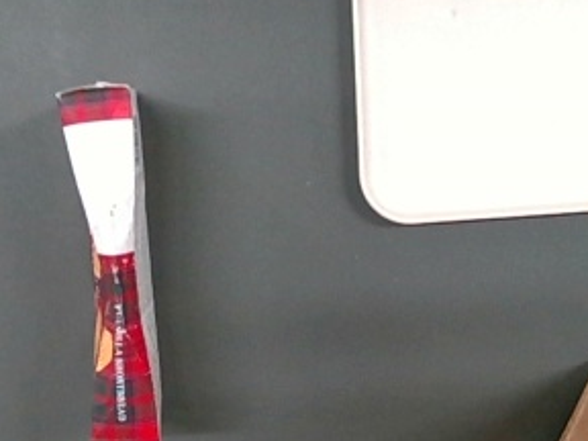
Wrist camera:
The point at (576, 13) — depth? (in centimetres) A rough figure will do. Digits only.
55

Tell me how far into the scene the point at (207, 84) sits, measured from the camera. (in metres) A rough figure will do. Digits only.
0.53

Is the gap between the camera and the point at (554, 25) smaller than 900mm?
Yes.

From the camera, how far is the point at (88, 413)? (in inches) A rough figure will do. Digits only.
21

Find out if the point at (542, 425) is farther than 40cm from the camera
Yes.

